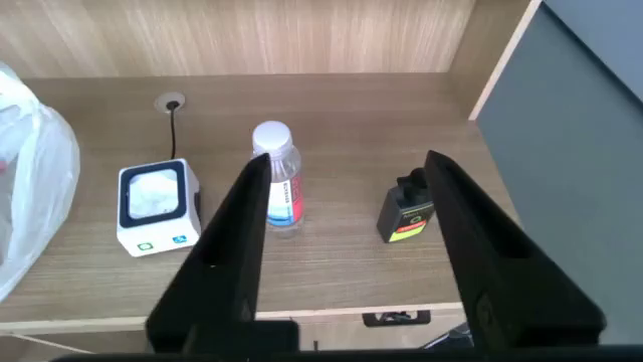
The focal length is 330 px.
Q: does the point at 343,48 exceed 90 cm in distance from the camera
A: nope
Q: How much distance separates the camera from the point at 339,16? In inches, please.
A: 21.8 in
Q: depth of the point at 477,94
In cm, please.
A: 53.6 cm
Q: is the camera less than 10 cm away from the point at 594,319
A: yep
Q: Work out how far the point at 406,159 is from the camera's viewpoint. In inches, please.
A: 21.7 in
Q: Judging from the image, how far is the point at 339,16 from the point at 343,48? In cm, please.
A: 6.5 cm
